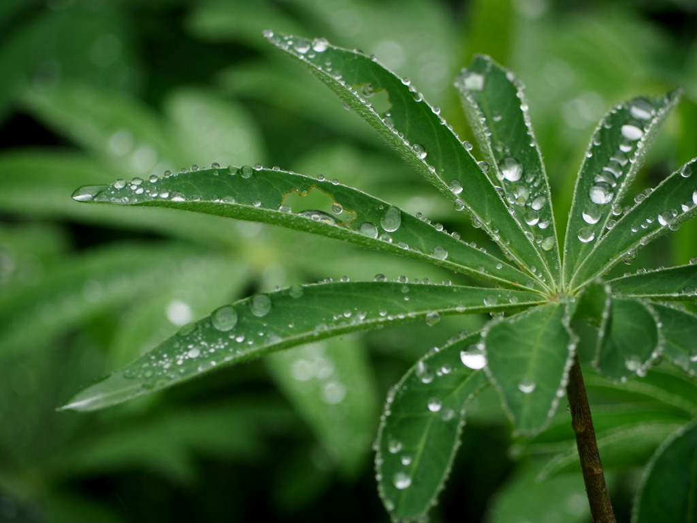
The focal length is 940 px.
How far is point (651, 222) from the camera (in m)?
0.14
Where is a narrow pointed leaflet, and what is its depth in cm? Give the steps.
Pixel: (289, 327)
Edge pixels: (62, 407), (536, 295)
Size in the image = √((536 − 62)² + (407 − 295)²) = 487 px
Physical size ≈ 7.0 cm
Depth = focal length × physical size / size in the image = 940 × 7.0 / 487 = 13.5 cm
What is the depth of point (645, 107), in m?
0.16
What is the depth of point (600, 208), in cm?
14.9
